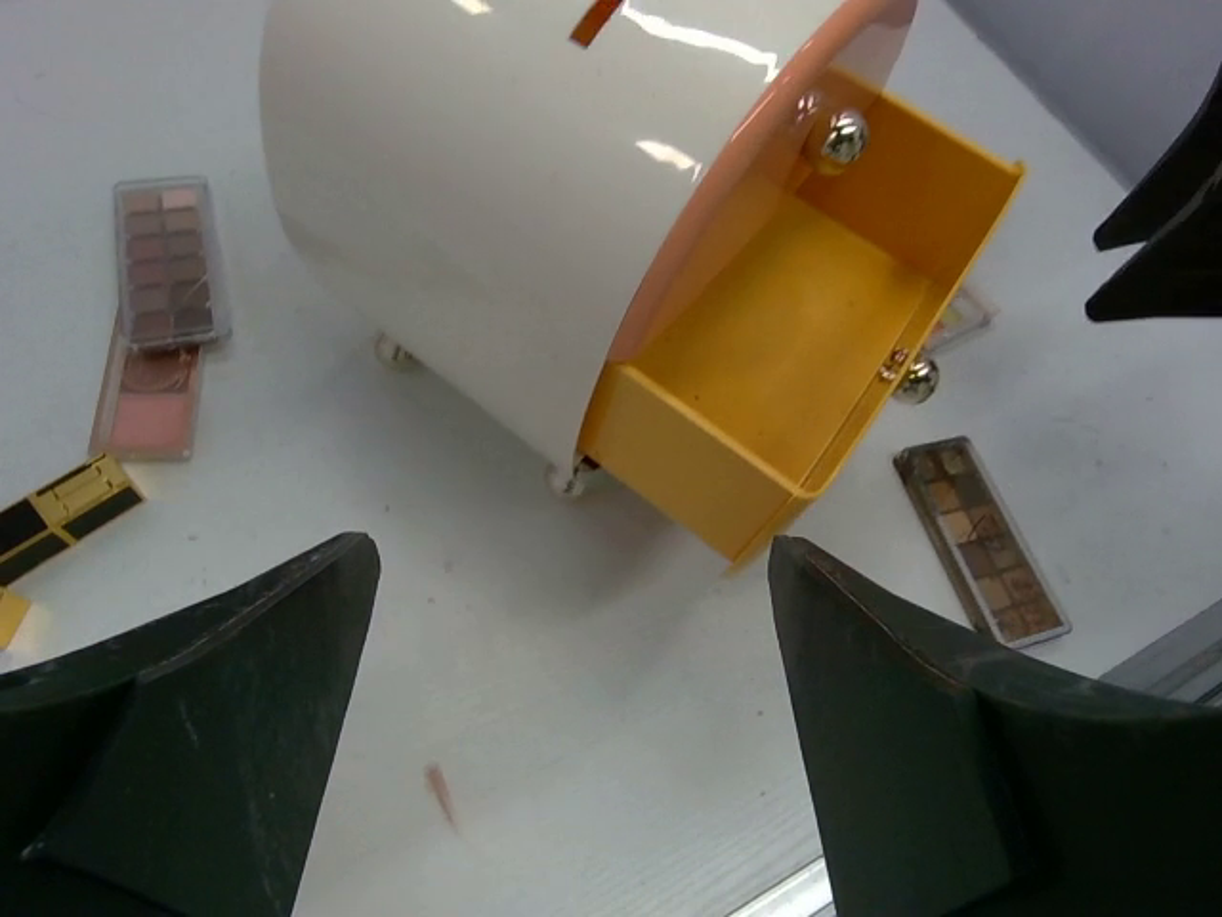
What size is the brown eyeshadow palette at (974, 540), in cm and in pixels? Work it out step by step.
Physical span ≈ 12.8 cm
Opposite edges: (923, 446), (1030, 642)
Span in the image = √((1030 - 923)² + (642 - 446)²) = 223 px
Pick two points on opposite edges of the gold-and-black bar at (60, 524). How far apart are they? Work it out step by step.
Physical span ≈ 2.8 cm
Opposite edges: (40, 491), (72, 543)
Span in the image = √((72 - 40)² + (543 - 491)²) = 61 px
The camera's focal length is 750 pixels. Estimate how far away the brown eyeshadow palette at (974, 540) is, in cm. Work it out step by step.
Distance from the camera = focal length × physical span / span in the image = 750 × 12.8 / 223 = 43.0 cm
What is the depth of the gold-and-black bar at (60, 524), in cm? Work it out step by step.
Distance from the camera = focal length × physical span / span in the image = 750 × 2.8 / 61 = 34.4 cm
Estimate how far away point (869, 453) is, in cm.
46.4
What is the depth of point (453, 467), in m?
0.411
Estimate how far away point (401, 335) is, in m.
0.326
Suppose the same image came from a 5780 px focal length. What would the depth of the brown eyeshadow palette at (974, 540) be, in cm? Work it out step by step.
Distance from the camera = focal length × physical span / span in the image = 5780 × 12.8 / 223 = 331.8 cm
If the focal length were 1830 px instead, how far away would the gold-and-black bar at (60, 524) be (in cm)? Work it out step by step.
Distance from the camera = focal length × physical span / span in the image = 1830 × 2.8 / 61 = 84.0 cm
